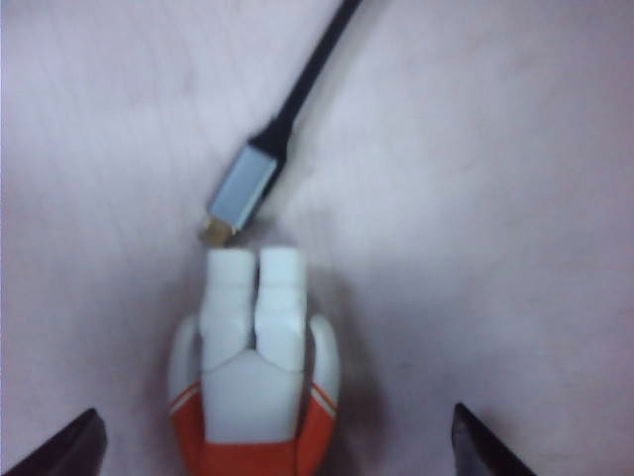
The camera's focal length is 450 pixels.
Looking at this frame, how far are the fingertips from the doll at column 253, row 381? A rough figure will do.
I'd put it at 9 mm.
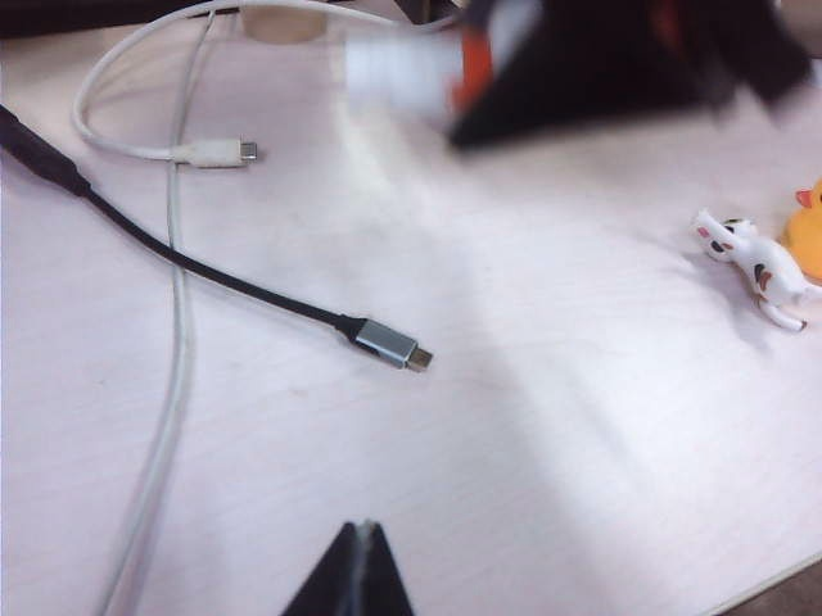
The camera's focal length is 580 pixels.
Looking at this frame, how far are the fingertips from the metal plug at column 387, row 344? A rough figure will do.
I'd put it at 113 mm.
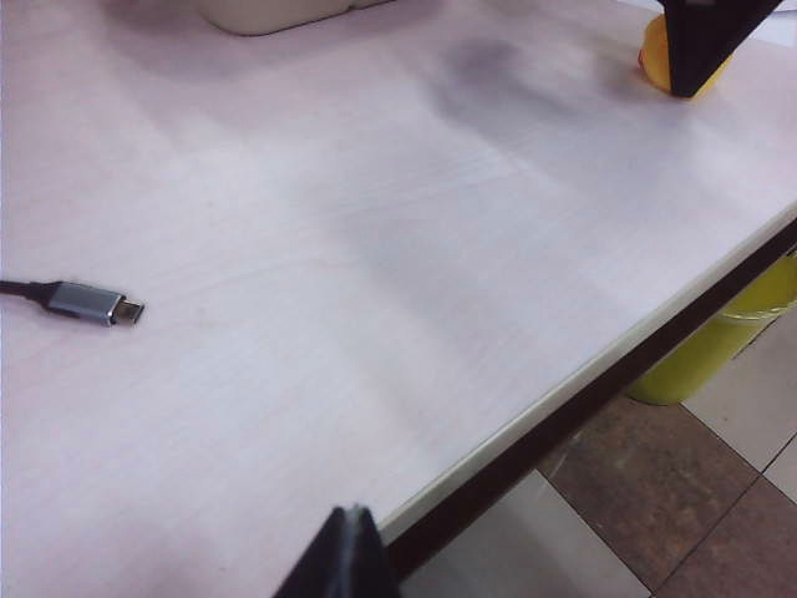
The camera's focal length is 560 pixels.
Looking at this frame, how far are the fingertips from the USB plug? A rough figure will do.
I'd put it at 134 mm.
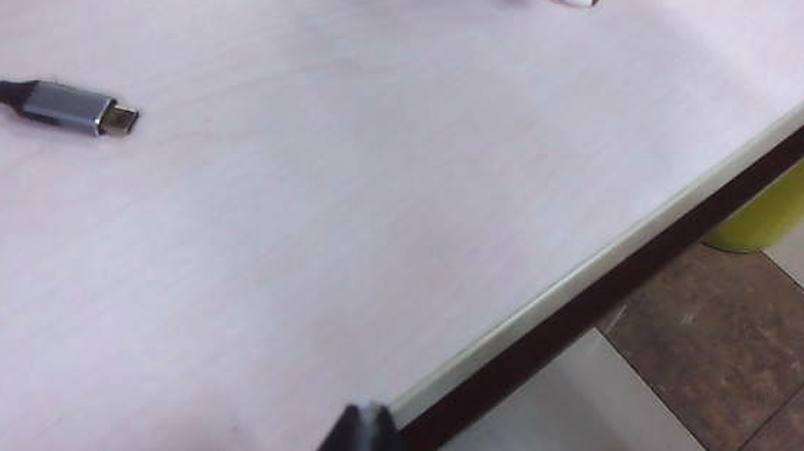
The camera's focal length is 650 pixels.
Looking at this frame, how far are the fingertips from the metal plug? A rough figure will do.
I'd put it at 130 mm.
